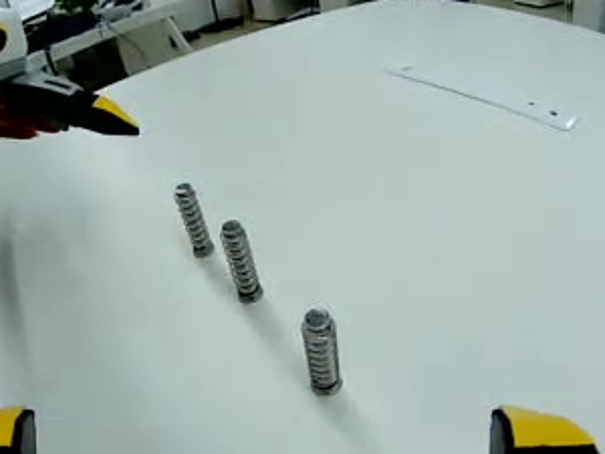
Prompt: What's the distance to the surface at (3,134) from the camera position?
A: 0.658 m
B: 2.750 m
C: 0.322 m
D: 1.345 m
Response: C

Prompt: What's the distance to the surface at (212,21) from the camera position?
A: 1.194 m
B: 2.916 m
C: 4.559 m
D: 1.866 m
Response: C

Prompt: What's the distance to the surface at (107,180) from the camera position?
A: 0.729 m
B: 0.443 m
C: 0.269 m
Response: B

Prompt: What's the distance to the surface at (424,85) from the camera position?
A: 0.535 m
B: 1.041 m
Response: A

Prompt: What's the distance to the surface at (374,299) from the camera position?
A: 0.412 m
B: 0.172 m
C: 0.267 m
Response: C

Prompt: What's the distance to the surface at (43,3) from the camera position?
A: 3.380 m
B: 15.552 m
C: 33.363 m
D: 7.250 m
Response: A

Prompt: How far into the scene is the surface at (257,374), counting from the camera?
A: 0.468 m
B: 0.233 m
C: 0.942 m
Response: B

Prompt: How far is the surface at (212,21) from the surface at (43,3)?
A: 2.016 m
B: 1.337 m
Response: A

